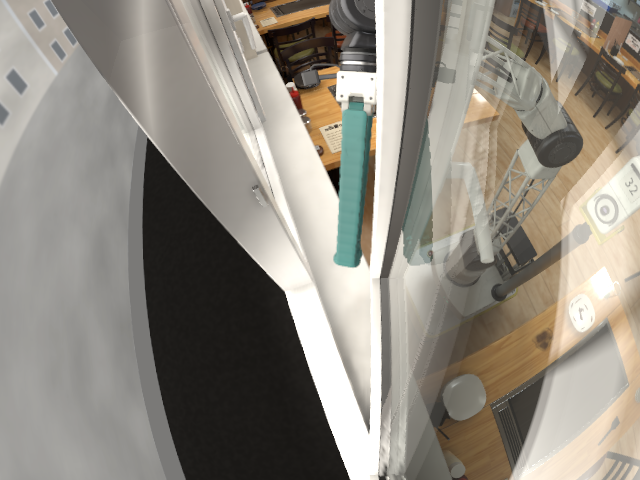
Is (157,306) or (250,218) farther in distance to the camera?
(157,306)

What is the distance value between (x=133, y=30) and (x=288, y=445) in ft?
6.504

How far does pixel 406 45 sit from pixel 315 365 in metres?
0.620

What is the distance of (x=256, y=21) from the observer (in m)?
2.375

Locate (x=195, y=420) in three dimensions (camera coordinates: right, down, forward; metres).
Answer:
(-0.855, 1.240, 1.632)

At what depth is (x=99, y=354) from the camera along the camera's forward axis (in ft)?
5.109

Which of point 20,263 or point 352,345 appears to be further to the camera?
point 20,263

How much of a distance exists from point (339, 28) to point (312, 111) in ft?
4.360

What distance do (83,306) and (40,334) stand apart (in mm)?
484

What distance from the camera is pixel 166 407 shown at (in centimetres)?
168.4

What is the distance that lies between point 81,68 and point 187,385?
10.739 ft

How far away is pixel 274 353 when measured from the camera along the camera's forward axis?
1782mm

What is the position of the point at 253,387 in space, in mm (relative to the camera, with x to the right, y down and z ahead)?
(-429, 950, 1701)

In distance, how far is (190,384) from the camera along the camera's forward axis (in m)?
1.746

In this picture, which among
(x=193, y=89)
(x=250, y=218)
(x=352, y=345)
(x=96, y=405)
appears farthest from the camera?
(x=96, y=405)

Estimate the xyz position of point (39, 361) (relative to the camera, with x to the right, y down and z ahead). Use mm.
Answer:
(-1589, 688, 1019)

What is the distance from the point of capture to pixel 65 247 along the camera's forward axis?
1562mm

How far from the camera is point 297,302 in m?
0.688

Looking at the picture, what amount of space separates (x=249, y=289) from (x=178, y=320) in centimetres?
61.5

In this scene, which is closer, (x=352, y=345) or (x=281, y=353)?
(x=352, y=345)

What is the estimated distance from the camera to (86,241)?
1824 mm

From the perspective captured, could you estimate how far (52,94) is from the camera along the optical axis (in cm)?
156.7

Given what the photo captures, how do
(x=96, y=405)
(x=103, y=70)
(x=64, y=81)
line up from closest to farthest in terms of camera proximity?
(x=103, y=70) → (x=96, y=405) → (x=64, y=81)
